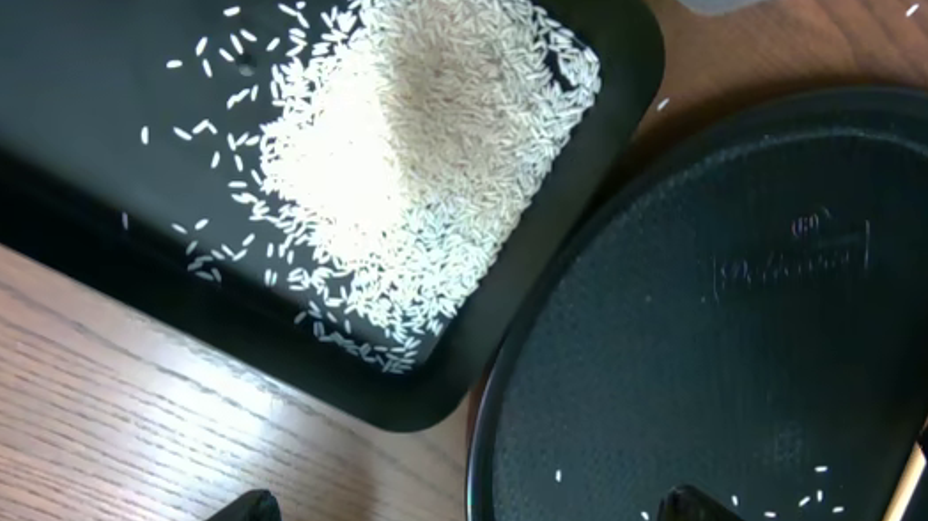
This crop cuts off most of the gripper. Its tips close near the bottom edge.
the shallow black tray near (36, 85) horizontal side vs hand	Left.
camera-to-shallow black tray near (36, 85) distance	211 millimeters.
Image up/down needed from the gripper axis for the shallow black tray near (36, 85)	Up.
